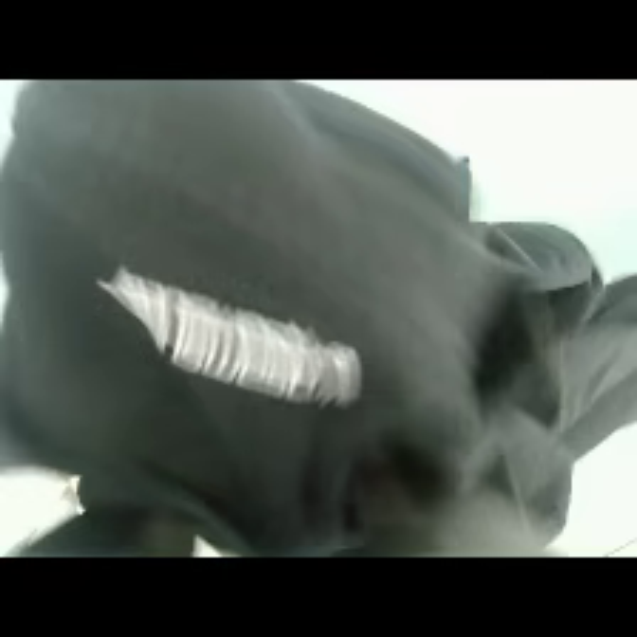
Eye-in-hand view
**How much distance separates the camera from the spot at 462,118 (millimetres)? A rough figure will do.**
Depth: 317 millimeters.

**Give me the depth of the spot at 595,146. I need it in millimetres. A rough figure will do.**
That's 395 millimeters.

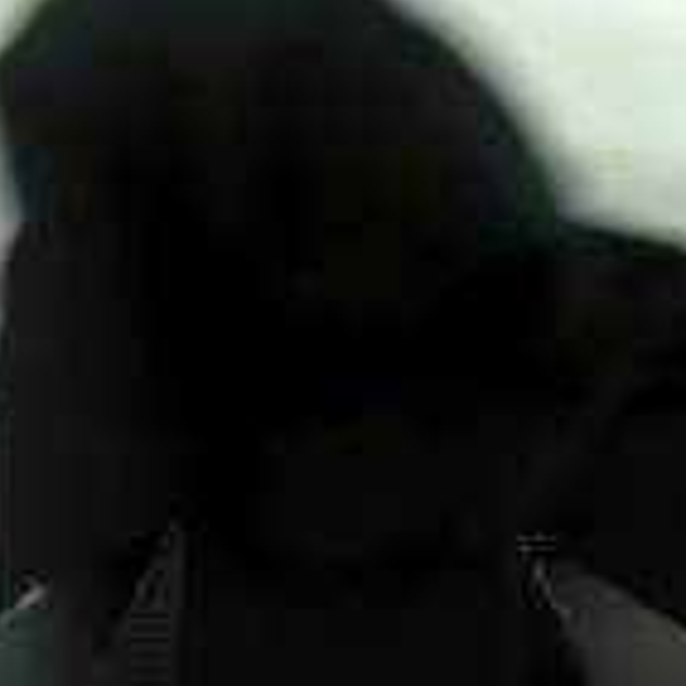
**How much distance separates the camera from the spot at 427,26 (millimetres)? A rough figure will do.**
Depth: 281 millimeters.

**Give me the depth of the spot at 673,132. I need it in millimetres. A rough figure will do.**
That's 324 millimeters.

